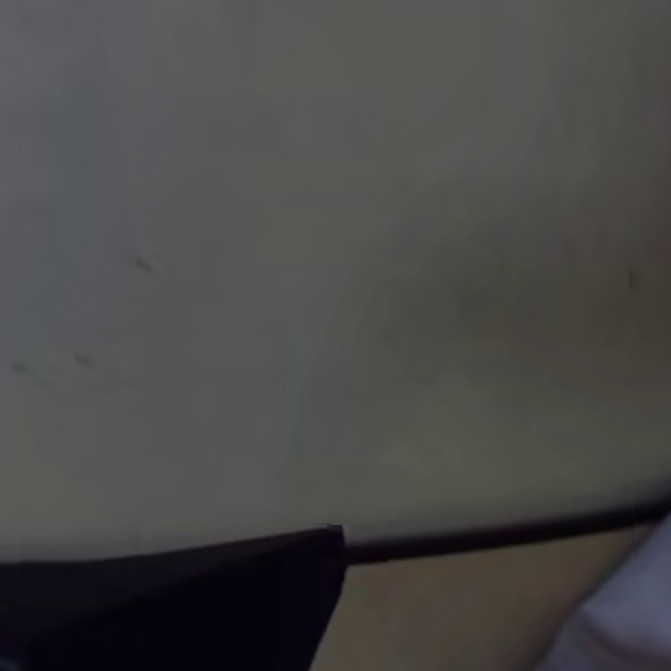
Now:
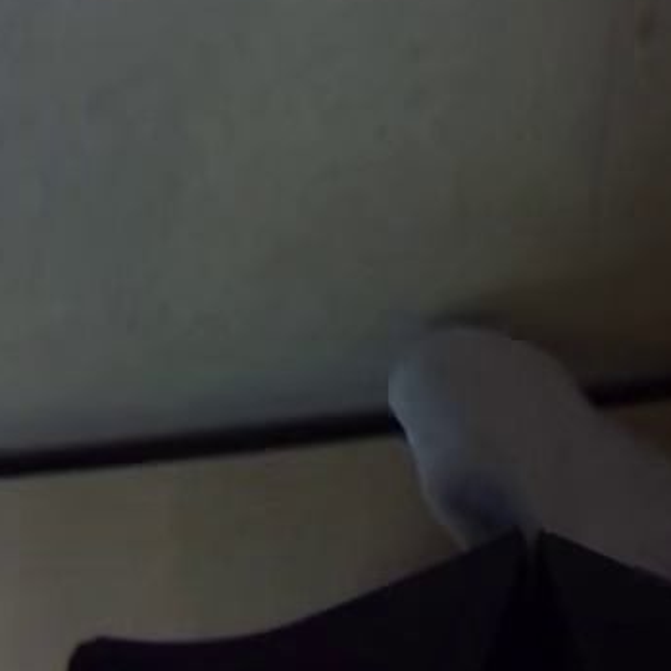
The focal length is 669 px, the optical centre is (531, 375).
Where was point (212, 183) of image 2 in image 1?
[333, 384]
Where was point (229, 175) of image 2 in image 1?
[346, 379]
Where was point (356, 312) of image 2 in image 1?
[436, 466]
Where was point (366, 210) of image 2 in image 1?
[443, 400]
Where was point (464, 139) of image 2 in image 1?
[511, 353]
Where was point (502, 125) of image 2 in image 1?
[537, 343]
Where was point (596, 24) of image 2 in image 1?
[597, 275]
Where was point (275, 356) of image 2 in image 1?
[373, 497]
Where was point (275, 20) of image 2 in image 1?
[379, 285]
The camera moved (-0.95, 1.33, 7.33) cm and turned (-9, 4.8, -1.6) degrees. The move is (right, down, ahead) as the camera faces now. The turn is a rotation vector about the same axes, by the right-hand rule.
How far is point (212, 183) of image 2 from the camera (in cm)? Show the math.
In image 1: (333, 384)
Lens distortion: too large to triangulate
Depth ≈ 14.6 cm
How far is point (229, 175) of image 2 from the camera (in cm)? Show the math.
In image 1: (346, 379)
Lens distortion: too large to triangulate
Depth ≈ 14.6 cm
